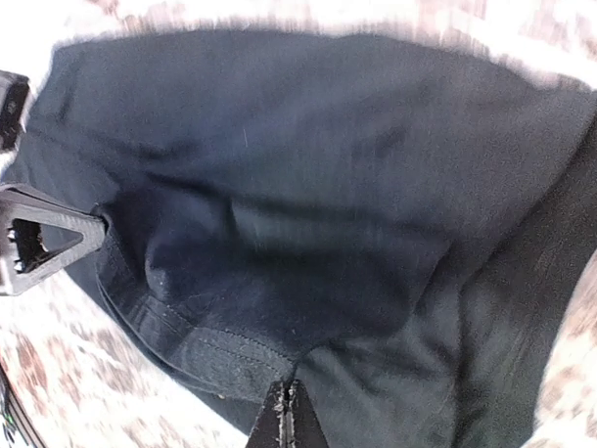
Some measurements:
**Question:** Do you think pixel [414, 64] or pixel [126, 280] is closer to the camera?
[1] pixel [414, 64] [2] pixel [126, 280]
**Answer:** 1

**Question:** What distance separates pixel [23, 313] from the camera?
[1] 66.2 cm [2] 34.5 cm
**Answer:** 2

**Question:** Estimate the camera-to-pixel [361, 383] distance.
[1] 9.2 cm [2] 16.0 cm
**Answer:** 2

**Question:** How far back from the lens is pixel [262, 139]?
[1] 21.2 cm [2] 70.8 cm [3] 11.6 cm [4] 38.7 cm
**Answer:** 1

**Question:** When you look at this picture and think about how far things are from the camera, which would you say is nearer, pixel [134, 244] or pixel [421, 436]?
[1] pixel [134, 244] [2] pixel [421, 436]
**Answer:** 2

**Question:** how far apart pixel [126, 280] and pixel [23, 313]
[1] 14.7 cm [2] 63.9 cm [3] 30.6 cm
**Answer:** 3

